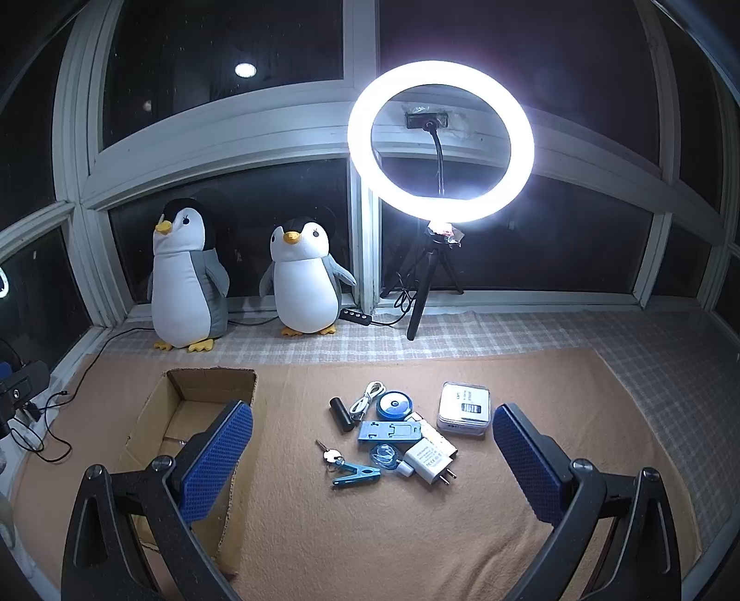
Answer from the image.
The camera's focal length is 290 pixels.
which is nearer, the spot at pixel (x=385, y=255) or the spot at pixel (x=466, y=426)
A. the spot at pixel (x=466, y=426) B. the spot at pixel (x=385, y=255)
A. the spot at pixel (x=466, y=426)

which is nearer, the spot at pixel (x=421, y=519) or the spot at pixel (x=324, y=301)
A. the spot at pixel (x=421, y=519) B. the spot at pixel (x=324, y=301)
A. the spot at pixel (x=421, y=519)

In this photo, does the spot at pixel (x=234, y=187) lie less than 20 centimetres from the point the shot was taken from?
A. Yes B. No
B. No

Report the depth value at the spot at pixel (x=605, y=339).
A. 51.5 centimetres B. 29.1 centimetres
A. 51.5 centimetres

